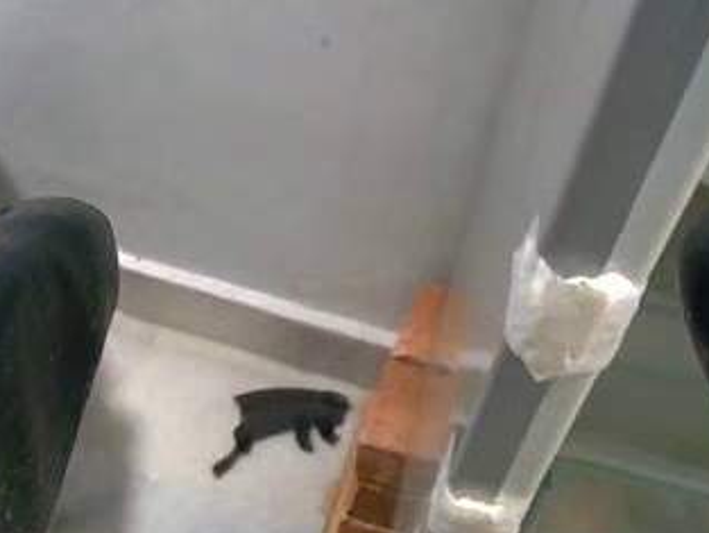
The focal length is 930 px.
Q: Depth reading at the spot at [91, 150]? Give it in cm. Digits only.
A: 89.4
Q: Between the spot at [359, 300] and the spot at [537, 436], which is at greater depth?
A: spot at [359, 300]
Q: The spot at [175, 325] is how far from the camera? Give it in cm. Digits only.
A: 102.6
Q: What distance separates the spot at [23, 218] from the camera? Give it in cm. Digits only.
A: 8.9
